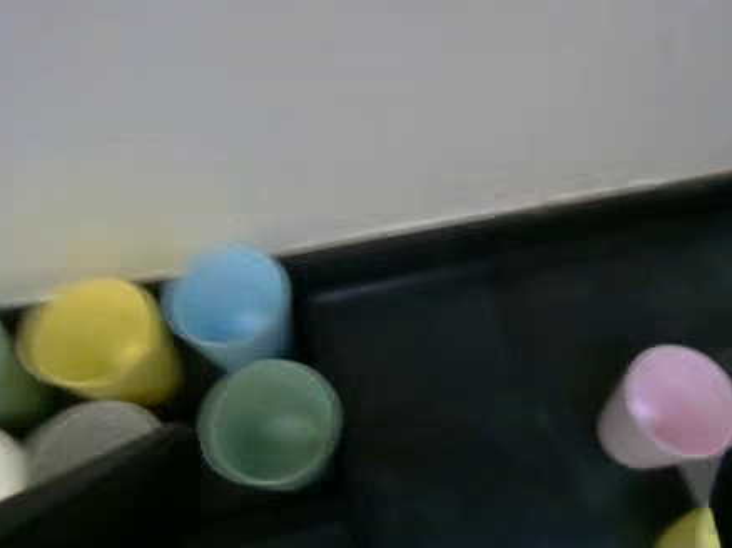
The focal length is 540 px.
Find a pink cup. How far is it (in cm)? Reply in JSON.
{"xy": [671, 406], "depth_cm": 38.8}
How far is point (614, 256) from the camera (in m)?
0.505
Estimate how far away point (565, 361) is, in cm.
44.5
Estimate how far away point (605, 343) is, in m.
0.459
